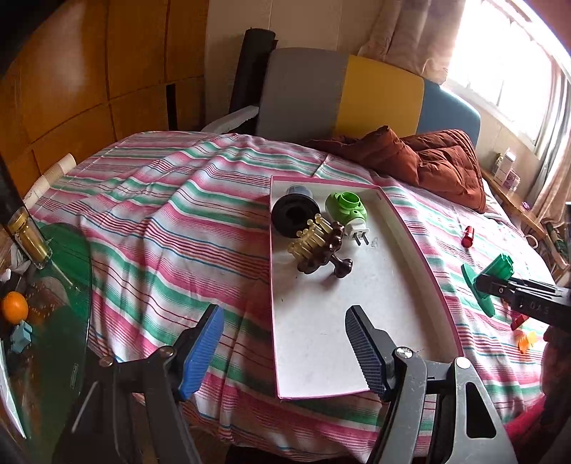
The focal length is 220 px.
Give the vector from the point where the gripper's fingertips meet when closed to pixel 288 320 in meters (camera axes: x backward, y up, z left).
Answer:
(-0.069, -0.032, -0.005)

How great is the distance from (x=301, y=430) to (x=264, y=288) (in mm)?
143

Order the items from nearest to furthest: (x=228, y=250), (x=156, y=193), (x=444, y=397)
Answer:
(x=444, y=397) < (x=228, y=250) < (x=156, y=193)

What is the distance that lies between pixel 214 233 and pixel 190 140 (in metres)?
0.399

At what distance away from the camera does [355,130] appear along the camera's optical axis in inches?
34.00

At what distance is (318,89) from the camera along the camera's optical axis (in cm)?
79.9

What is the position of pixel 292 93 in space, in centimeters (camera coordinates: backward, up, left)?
(-83.5, 73.0, -4.2)

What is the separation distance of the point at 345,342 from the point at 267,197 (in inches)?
9.59

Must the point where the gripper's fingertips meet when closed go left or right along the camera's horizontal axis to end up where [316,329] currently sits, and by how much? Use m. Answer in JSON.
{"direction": "right", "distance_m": 0.031}

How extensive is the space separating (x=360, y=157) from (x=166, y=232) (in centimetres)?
43.1

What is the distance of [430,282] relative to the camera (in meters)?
0.218

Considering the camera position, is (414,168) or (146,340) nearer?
(146,340)

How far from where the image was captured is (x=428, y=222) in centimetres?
35.4

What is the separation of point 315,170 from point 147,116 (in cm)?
94.3

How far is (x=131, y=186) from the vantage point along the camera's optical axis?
34.3cm

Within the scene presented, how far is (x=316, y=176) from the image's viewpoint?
1.276 feet

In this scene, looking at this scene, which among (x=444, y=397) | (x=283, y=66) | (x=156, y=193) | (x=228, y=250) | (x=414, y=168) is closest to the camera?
(x=444, y=397)

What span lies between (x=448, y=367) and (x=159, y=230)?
321 millimetres

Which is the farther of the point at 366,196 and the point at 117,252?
the point at 366,196

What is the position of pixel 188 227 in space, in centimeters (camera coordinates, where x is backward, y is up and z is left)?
(-28.1, 3.0, 13.0)

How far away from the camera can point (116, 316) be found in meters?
0.168

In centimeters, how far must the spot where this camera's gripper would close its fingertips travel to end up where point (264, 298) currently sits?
8.5

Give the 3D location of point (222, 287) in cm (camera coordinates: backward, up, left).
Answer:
(-22.1, -4.0, 6.3)

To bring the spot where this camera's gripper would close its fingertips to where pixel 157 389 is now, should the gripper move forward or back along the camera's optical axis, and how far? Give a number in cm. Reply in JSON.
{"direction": "back", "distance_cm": 7.9}

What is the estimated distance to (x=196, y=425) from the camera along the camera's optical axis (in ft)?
0.445

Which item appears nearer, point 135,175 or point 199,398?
point 199,398

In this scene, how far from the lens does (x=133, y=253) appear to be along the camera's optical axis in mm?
236
